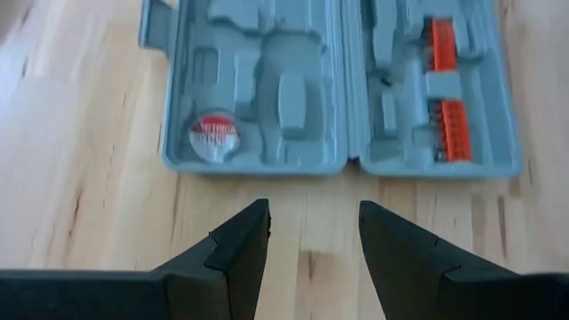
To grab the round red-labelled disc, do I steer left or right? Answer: left
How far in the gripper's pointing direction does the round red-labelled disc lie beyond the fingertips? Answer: 0.104 m
